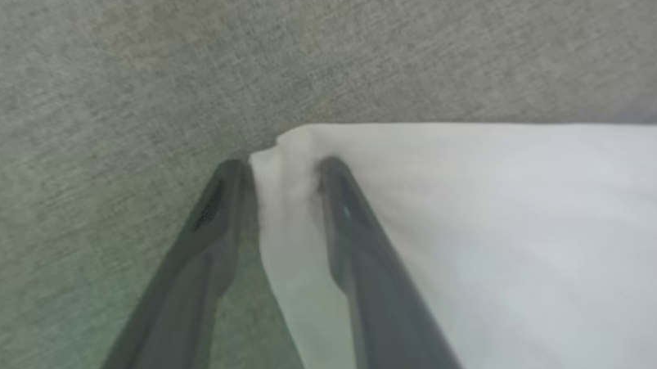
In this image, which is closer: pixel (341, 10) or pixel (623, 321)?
pixel (341, 10)

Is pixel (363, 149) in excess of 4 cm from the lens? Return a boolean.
true

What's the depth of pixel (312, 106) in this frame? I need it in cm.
8.3 cm

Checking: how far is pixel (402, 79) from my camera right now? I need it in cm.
8.5 cm

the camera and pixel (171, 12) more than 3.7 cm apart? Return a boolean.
true

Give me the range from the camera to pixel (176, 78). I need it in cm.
7.8 cm

